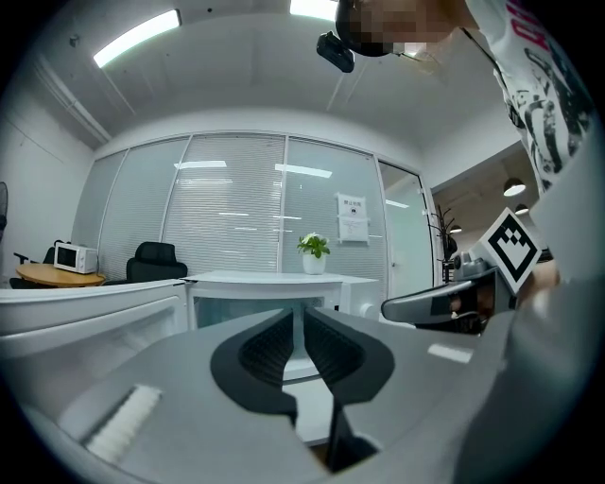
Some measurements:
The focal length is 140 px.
**Camera-to-spot at pixel <181, 312> range? Answer in cm. Answer in JSON.**
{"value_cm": 19.3}

**Who's farther from the camera here, the spot at pixel <311, 136> or the spot at pixel <191, 220>? Answer in JSON.**
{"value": "spot at pixel <311, 136>"}

**Does the spot at pixel <340, 213> sit beyond the 60 centimeters mark from the camera? Answer in JSON.**
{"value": true}

**The spot at pixel <405, 124> is how far from the camera? Answer in cm. Answer in JSON.**
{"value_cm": 195.2}

**Judging from the image, how far is the spot at pixel <175, 246> from the spot at pixel <311, 136>? Answer in cm. Answer in JSON.**
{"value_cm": 174.9}

**Of the spot at pixel <378, 354> and the spot at pixel <175, 246>, which lies nearer to the camera? Answer in JSON.**
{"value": "spot at pixel <378, 354>"}

**Straight-line distance, the spot at pixel <181, 312> to the spot at pixel <340, 213>? Answer in cm. Answer in JSON.**
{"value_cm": 134.6}

**In three-dimensional space, how far apart are the spot at pixel <378, 354> and the spot at pixel <191, 220>? Answer in cm. Answer in JSON.**
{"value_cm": 139.5}

